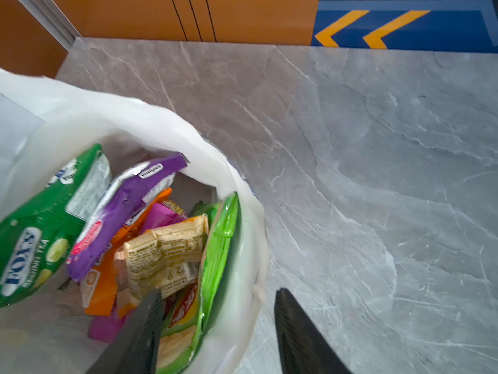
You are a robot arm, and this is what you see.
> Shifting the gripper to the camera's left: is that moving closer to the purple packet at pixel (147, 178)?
yes
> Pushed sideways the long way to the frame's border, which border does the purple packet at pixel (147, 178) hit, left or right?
right
